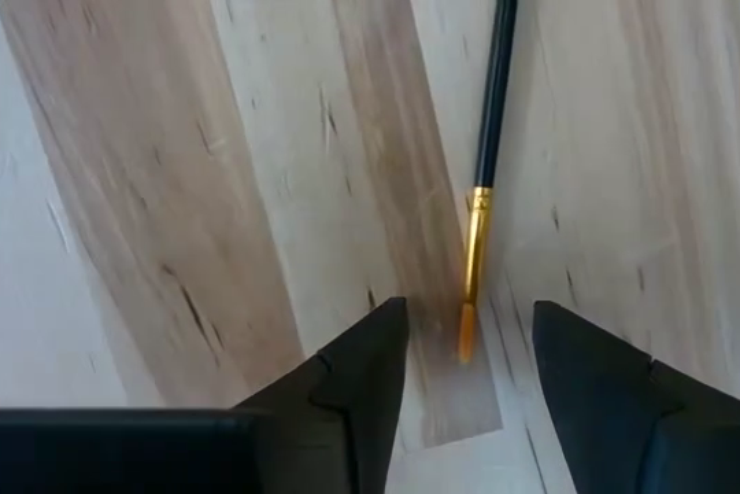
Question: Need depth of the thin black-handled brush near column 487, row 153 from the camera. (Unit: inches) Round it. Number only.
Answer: 4

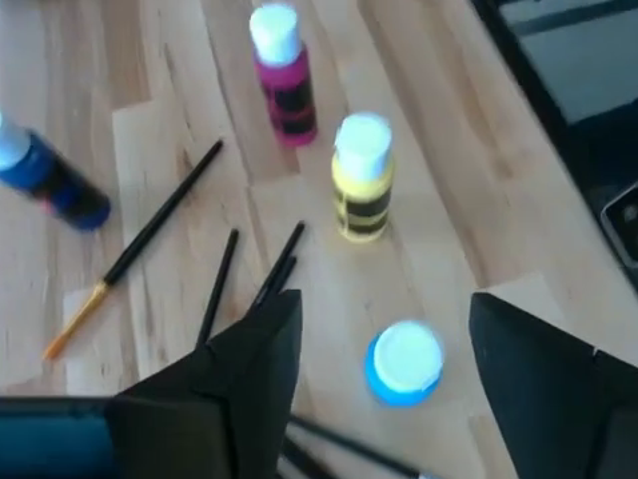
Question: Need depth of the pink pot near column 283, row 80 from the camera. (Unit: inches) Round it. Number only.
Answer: 10

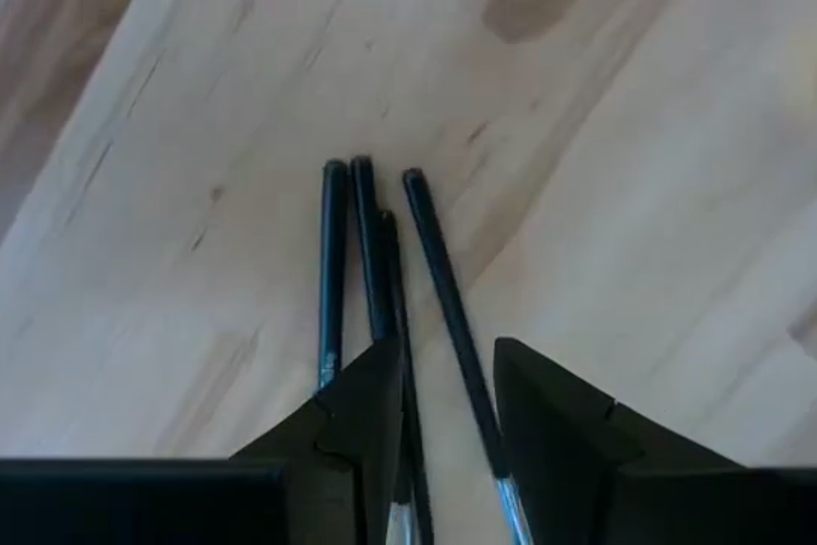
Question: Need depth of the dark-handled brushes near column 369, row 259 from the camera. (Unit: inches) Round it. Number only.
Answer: 5

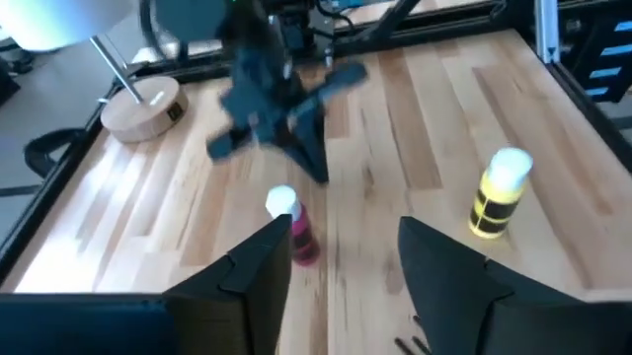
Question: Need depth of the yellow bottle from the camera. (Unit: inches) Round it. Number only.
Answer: 10

